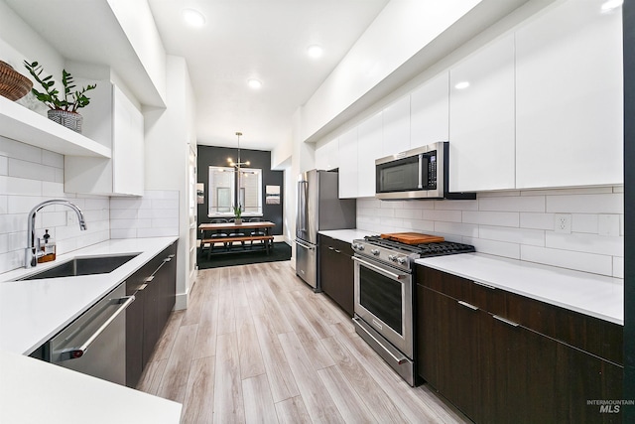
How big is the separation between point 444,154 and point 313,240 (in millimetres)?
2082

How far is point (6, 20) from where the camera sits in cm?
135

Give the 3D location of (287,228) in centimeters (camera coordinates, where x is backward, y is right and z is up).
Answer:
(-758, -92, -51)

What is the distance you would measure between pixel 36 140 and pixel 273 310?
7.75 ft

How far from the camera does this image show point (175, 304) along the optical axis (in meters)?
2.81

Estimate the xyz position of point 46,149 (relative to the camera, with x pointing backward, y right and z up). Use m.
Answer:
(-1.67, -1.82, 0.42)

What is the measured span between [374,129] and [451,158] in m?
1.01

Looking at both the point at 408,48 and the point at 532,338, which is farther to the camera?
the point at 408,48

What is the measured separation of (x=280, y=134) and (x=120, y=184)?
4108 mm

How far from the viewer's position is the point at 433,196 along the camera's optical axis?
70.2 inches

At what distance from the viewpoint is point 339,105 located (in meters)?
2.95

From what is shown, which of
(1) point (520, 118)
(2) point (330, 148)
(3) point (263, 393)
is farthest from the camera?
(2) point (330, 148)

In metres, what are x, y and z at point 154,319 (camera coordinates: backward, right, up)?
(-1.89, -1.24, -0.81)

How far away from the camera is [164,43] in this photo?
259 cm

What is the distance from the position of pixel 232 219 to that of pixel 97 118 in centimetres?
517

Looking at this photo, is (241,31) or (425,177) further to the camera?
(241,31)

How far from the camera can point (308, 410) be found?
4.86 ft

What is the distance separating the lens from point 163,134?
111 inches

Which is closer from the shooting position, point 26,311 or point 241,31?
point 26,311

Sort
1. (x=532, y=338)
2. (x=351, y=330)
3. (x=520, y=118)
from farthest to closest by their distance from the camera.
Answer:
(x=351, y=330) → (x=520, y=118) → (x=532, y=338)

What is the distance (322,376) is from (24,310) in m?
1.61

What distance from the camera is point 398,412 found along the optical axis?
147 centimetres

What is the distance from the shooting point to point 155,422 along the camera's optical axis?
383mm
